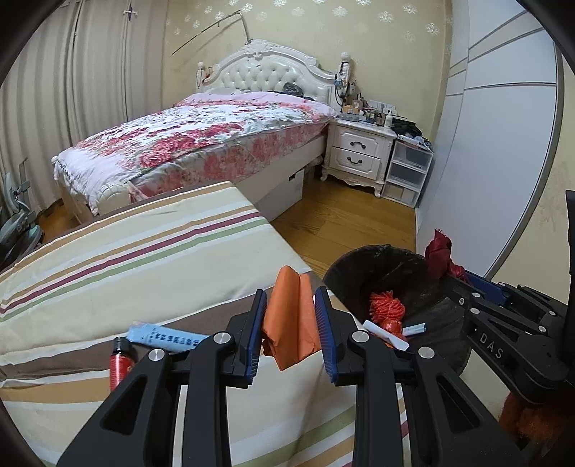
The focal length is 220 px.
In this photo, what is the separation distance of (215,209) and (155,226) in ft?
0.311

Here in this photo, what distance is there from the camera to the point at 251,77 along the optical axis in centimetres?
184.5

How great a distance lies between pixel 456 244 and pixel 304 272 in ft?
2.396

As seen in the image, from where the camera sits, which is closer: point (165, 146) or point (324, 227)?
point (165, 146)

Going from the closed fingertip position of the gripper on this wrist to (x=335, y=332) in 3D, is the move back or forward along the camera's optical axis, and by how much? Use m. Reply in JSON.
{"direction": "back", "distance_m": 0.050}

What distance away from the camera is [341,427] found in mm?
116

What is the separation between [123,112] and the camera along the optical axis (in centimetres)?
179.2

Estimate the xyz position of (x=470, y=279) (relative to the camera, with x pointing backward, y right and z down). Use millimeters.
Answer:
(-145, 160, 34)

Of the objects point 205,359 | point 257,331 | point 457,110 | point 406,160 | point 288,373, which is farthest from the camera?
point 406,160

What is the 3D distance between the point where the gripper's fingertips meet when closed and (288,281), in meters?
0.019

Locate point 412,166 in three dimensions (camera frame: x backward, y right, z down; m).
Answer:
(-1.489, 0.965, -0.595)

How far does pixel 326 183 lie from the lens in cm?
185.4

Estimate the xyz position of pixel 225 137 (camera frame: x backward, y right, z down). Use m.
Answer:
(-0.728, -0.243, -0.387)

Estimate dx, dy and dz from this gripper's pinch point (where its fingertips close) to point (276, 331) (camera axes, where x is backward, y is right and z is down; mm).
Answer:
(39, -6, 5)

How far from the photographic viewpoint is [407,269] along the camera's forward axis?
0.384m

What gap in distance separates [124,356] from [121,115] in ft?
10.065

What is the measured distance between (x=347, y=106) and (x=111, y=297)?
6.752 ft

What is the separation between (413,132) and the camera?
4.493 feet

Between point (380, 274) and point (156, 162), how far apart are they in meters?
0.634

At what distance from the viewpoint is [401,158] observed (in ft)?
4.958

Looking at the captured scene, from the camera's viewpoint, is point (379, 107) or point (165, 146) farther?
point (379, 107)

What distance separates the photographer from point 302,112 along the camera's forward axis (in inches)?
49.27

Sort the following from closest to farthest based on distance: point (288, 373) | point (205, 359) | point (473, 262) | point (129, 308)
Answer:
point (205, 359) → point (288, 373) → point (129, 308) → point (473, 262)

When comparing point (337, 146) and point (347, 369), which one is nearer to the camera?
point (347, 369)

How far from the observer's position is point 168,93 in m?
2.253

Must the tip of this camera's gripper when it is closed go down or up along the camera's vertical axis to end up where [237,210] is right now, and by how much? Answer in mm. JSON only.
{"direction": "up", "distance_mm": 80}

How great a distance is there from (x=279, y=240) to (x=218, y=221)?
0.094 metres
